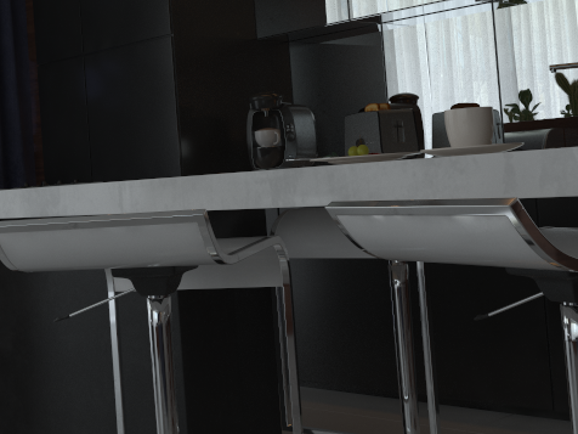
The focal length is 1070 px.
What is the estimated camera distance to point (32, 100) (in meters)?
4.81

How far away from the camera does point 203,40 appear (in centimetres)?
424

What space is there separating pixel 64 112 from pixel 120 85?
0.41 m

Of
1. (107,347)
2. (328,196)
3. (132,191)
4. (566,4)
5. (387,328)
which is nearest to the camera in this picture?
(328,196)

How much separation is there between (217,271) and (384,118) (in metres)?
1.92

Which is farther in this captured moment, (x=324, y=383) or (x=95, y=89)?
(x=95, y=89)

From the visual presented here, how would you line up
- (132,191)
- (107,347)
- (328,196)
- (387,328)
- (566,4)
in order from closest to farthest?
(328,196) → (132,191) → (107,347) → (387,328) → (566,4)

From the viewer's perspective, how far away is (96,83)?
446 centimetres

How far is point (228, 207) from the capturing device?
1.76 m

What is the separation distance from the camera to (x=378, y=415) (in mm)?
3367

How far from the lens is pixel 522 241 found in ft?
4.00

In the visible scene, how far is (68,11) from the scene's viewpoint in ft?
14.9

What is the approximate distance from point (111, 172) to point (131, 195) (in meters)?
2.55

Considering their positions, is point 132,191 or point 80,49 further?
point 80,49

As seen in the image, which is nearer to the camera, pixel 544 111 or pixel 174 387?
pixel 174 387

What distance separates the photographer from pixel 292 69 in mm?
4613

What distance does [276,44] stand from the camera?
4558mm

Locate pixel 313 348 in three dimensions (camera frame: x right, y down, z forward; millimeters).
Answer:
(81, 447, 3754)

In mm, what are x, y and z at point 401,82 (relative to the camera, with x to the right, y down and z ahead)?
(435, -528, 4242)

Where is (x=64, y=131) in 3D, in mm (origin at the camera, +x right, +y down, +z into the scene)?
(-983, -372, 4636)

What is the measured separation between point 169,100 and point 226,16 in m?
0.46

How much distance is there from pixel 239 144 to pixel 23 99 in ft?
3.65

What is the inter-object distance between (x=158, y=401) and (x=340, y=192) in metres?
0.53
